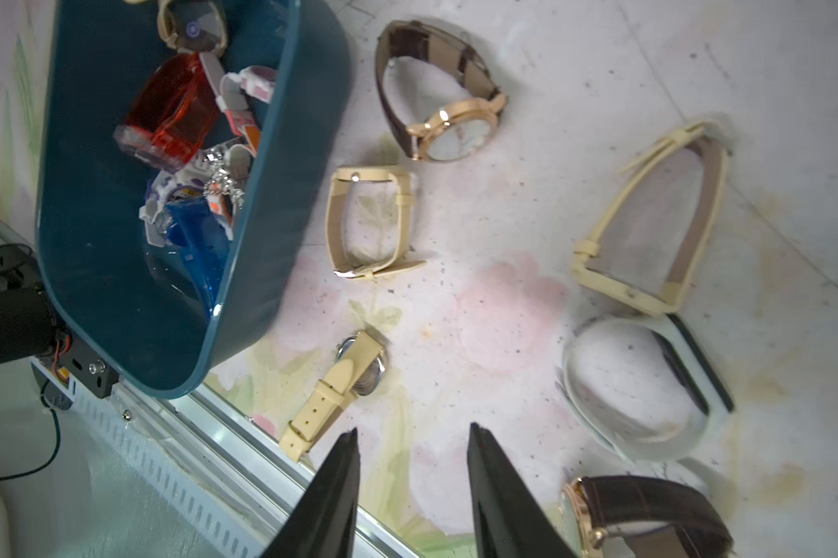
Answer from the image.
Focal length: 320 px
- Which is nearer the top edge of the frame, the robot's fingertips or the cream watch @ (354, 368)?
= the cream watch @ (354, 368)
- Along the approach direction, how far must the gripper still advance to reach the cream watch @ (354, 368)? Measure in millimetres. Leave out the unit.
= 83
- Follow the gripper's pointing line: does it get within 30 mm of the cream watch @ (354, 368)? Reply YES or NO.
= NO
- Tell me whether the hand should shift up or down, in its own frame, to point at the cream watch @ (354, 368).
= down
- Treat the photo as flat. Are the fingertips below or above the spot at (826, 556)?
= above
